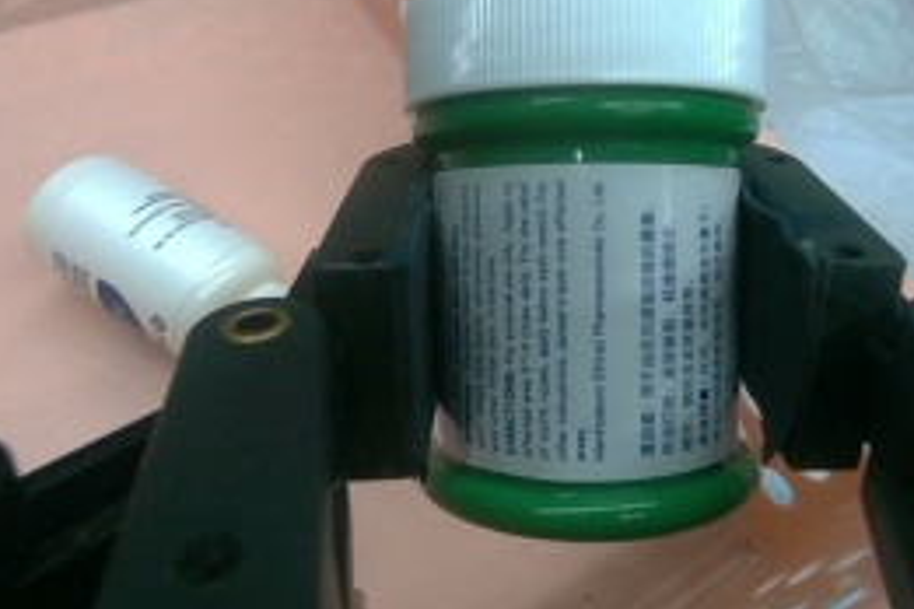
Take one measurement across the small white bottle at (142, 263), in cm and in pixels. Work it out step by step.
Physical size ≈ 2.9 cm
Edges: (108, 310), (189, 200)
Apparent size = √((189 - 108)² + (310 - 200)²) = 137 px
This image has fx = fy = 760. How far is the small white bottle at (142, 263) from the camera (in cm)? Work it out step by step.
Depth = focal length · physical size / apparent size = 760 · 2.9 / 137 = 16.1 cm
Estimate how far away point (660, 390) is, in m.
0.08
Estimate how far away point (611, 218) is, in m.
0.07
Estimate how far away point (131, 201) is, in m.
0.17
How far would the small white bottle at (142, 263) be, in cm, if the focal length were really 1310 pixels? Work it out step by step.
Depth = focal length · physical size / apparent size = 1310 · 2.9 / 137 = 27.7 cm
